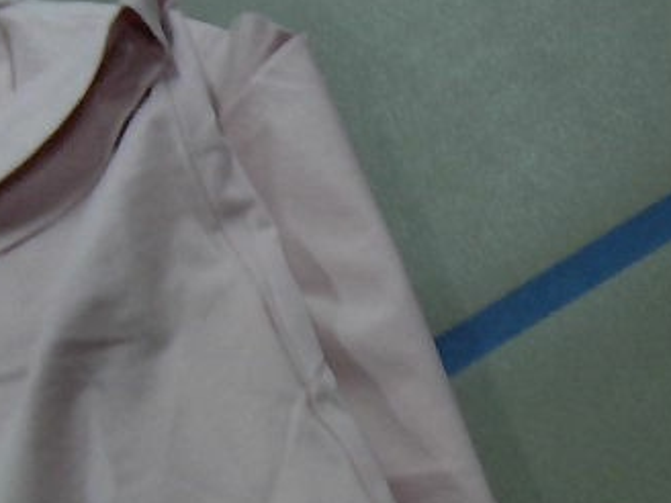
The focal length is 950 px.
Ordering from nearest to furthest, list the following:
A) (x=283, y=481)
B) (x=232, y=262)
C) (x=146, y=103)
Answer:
(x=283, y=481)
(x=232, y=262)
(x=146, y=103)

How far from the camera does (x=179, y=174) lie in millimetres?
241

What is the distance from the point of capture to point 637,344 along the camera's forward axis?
0.204 metres

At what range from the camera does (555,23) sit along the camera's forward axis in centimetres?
24.0

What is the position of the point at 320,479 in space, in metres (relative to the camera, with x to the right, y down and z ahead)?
(-0.003, 0.050, 0.208)

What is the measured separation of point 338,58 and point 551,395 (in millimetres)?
106

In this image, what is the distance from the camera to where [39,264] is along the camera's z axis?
0.821ft

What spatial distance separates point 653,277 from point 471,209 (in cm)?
4.6

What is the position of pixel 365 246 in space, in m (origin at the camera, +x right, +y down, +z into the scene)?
(0.007, -0.001, 0.224)

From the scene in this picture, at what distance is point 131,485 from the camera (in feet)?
0.725

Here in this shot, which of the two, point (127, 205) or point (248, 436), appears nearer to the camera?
point (248, 436)

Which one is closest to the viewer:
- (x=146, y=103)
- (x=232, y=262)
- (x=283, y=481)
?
(x=283, y=481)

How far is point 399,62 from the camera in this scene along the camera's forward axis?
0.249 meters

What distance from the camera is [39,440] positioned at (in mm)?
231

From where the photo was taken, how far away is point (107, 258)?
236mm

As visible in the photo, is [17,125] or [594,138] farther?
[17,125]

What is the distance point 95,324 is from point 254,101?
2.69 inches

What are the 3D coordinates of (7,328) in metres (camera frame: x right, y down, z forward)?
(-0.081, 0.020, 0.246)

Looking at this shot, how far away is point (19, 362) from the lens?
0.241m

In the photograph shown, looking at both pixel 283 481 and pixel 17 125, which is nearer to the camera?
pixel 283 481

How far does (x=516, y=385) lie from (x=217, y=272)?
0.251 ft

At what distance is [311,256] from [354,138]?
36 mm

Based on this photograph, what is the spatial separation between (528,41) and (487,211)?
0.155 feet
